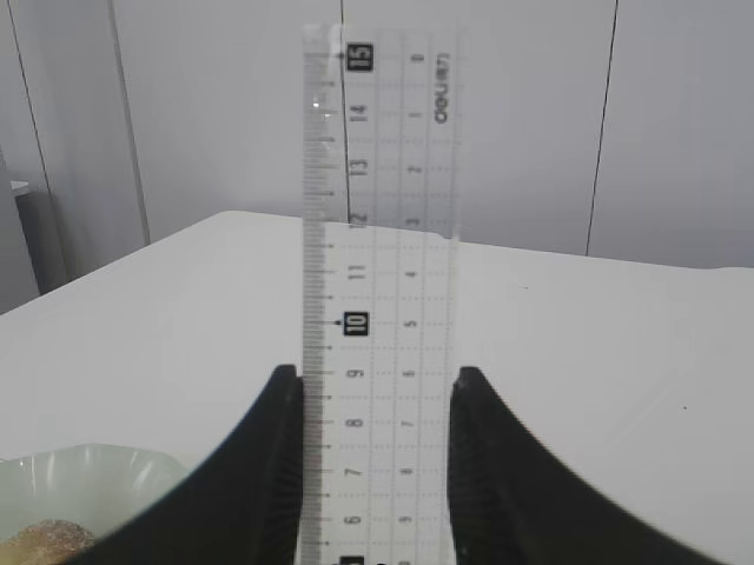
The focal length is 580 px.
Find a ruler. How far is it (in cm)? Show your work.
Pixel: (381, 88)
Opposite edges: (304, 295), (452, 296)
Size in the image = √((452 − 304)² + (296 − 295)²) = 148 px
True size ≈ 2.9 cm
Distance from the camera = focal length × true size / size in the image = 580 × 2.9 / 148 = 11.4 cm
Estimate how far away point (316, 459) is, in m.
0.113
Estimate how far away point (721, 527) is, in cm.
37.3
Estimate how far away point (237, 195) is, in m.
1.090
